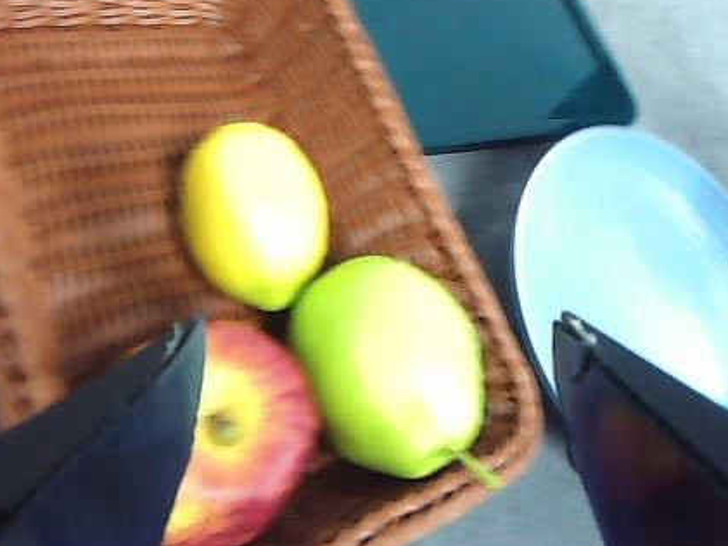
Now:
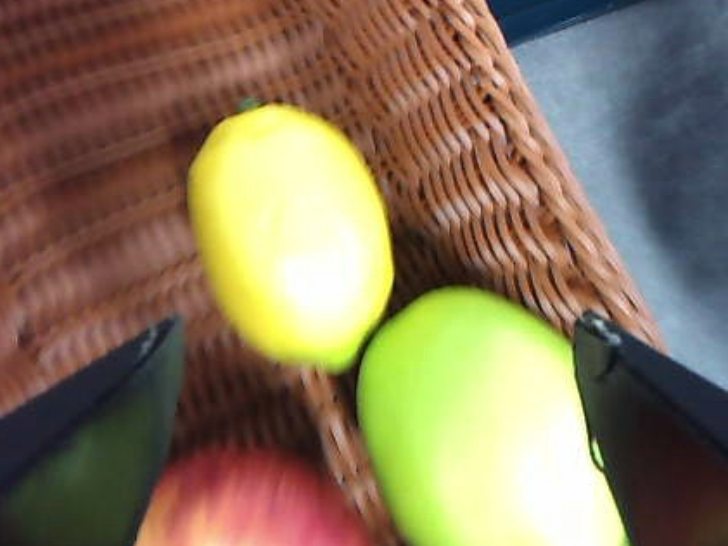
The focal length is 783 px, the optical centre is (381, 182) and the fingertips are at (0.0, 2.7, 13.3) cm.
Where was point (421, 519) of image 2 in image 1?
[339, 385]
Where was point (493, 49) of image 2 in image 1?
[401, 121]
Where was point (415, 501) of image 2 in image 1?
[335, 375]
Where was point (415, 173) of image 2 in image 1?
[336, 206]
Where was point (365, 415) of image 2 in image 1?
[297, 332]
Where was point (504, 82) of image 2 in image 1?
[406, 142]
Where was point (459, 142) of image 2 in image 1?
[371, 183]
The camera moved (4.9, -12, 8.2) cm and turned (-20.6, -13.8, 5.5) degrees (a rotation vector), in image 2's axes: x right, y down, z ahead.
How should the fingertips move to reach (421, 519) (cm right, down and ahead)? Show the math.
In image 1: (339, 385)
Lens distortion: small
With the camera's turn undone = (339, 385) rotated by (20.6, 13.8, -5.5) degrees = (536, 93)
Disparity in y = 93 - 519 = -426 px
Pixels from centre = 93 - 182 = -89 px
Depth = (focal length * move down - pixels from centre * move ahead) / disparity = (783 * (-12) - (-89) * 8.2) / (-426) = (-9396 - (-729.8)) / (-426) = -8666.2 / (-426) = 20.3 cm
Right of the camera = (x - centre x) * depth / focal length = (421 - 381) * 20.3 / 783 = 1.0 cm
Down from the camera = (y - centre y) * depth / focal length = (519 - 182) * 20.3 / 783 = 8.7 cm
From the fingertips = (right, down, depth) - fingertips = (1.0, 8.7, 20.3) - (0.0, 2.7, 13.3) = (1.0, 6.0, 7.0) cm
Between the fingers? no
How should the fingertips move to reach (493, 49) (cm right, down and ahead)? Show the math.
In image 1: (401, 121)
Lens distortion: small
With the camera's turn undone = (401, 121) rotated by (20.6, 13.8, -5.5) degrees = (587, -205)
Disparity in y = -205 - 49 = -254 px
Pixels from centre = -205 - 182 = -387 px
Depth = (focal length * move down - pixels from centre * move ahead) / disparity = (783 * (-12) - (-387) * 8.2) / (-254) = (-9396 - (-3173.4)) / (-254) = -6222.6 / (-254) = 24.5 cm
Right of the camera = (x - centre x) * depth / focal length = (493 - 381) * 24.5 / 783 = 3.5 cm
Down from the camera = (y - centre y) * depth / focal length = (49 - 182) * 24.5 / 783 = -4.2 cm
From the fingertips = (right, down, depth) - fingertips = (3.5, -4.2, 24.5) - (0.0, 2.7, 13.3) = (3.5, -6.9, 11.2) cm
Between the fingers? no
